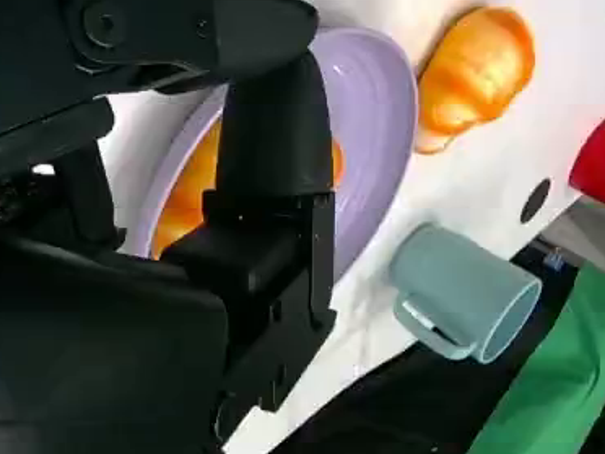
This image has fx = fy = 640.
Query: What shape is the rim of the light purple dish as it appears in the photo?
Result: Oval
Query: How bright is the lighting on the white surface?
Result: The white surface is brightly lit and looks washed out in places.
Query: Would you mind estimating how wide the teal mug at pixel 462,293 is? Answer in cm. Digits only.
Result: 11
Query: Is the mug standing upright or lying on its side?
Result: Lying on its side
